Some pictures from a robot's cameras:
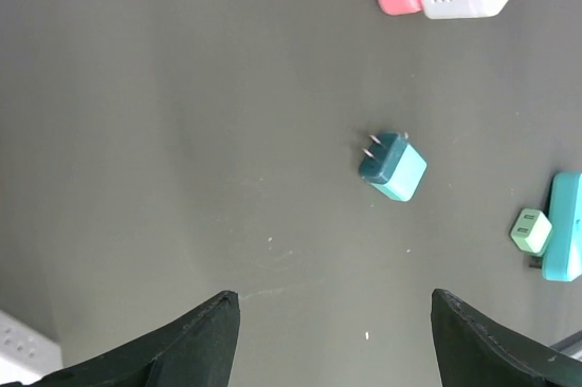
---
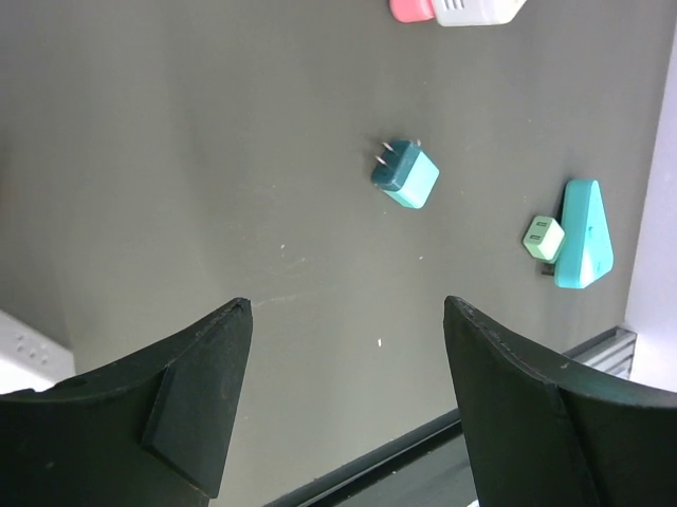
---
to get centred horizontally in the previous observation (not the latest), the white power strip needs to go right.
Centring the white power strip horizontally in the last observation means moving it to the right.
